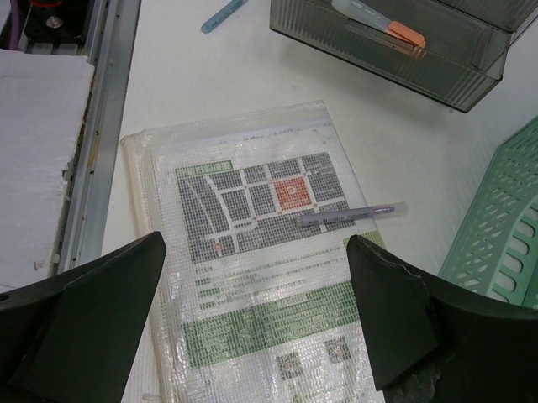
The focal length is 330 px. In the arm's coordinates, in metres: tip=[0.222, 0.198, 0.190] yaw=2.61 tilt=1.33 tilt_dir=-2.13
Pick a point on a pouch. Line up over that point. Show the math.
Pouch: pixel (253, 328)
Where the gripper would land: (240, 301)
Offset right in the image ≈ 0.012 m
Offset up in the image ≈ -0.023 m
Image right, in the arm's axes = (cos(yaw), sin(yaw)) = (cos(2.61), sin(2.61)) = (-0.862, 0.507)
Image up, in the arm's axes = (-sin(yaw), cos(yaw)) = (-0.507, -0.862)
Move = offset right × image right + offset up × image up = 0.012 × (-0.862, 0.507) + (-0.023) × (-0.507, -0.862) = (0.001, 0.026) m
Goal = tip + move = (0.222, 0.198) + (0.001, 0.026) = (0.223, 0.224) m
Length of the move = √(0.001² + 0.026²) = 0.026 m
Lined up before moving (within 0.02 m)? 0.026 ≥ 0.02, so no
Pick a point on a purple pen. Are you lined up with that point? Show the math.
Purple pen: pixel (349, 215)
Where the gripper would land: (240, 301)
Offset right in the image ≈ 0.107 m
Offset up in the image ≈ 0.086 m
Image right, in the arm's axes = (cos(yaw), sin(yaw)) = (cos(2.61), sin(2.61)) = (-0.862, 0.507)
Image up, in the arm's axes = (-sin(yaw), cos(yaw)) = (-0.507, -0.862)
Move = offset right × image right + offset up × image up = 0.107 × (-0.862, 0.507) + 0.086 × (-0.507, -0.862) = (-0.136, -0.020) m
Goal = tip + move = (0.222, 0.198) + (-0.136, -0.020) = (0.086, 0.178) m
Length of the move = √((-0.136)² + (-0.020)²) = 0.137 m
Lined up (within 0.02 m)? 0.137 ≥ 0.02, so no
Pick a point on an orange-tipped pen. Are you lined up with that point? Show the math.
Orange-tipped pen: pixel (395, 32)
Where the gripper would land: (240, 301)
Offset right in the image ≈ 0.156 m
Offset up in the image ≈ 0.280 m
Image right, in the arm's axes = (cos(yaw), sin(yaw)) = (cos(2.61), sin(2.61)) = (-0.862, 0.507)
Image up, in the arm's axes = (-sin(yaw), cos(yaw)) = (-0.507, -0.862)
Move = offset right × image right + offset up × image up = 0.156 × (-0.862, 0.507) + 0.280 × (-0.507, -0.862) = (-0.276, -0.162) m
Goal = tip + move = (0.222, 0.198) + (-0.276, -0.162) = (-0.054, 0.036) m
Length of the move = √((-0.276)² + (-0.162)²) = 0.320 m
Lined up (within 0.02 m)? 0.320 ≥ 0.02, so no
